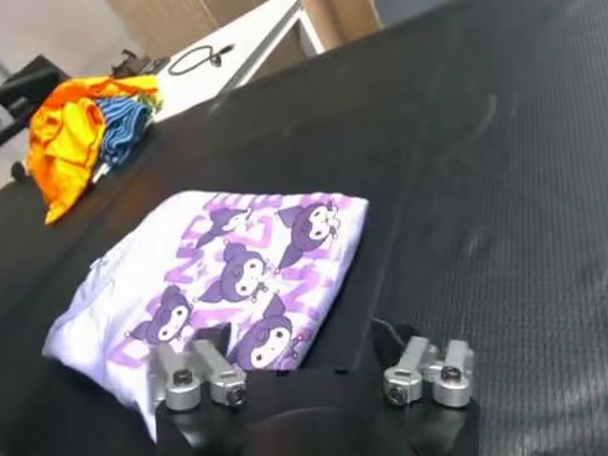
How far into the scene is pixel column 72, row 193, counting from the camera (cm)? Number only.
76.9
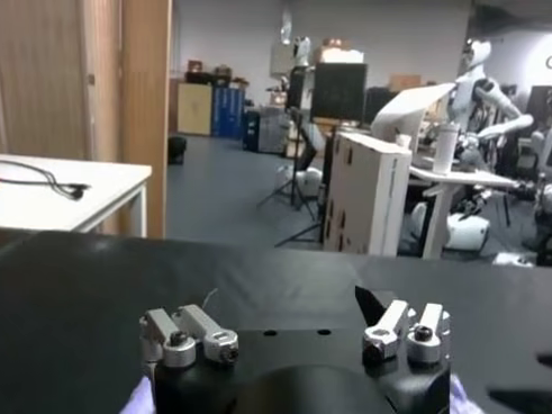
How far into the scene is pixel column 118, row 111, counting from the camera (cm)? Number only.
212.8
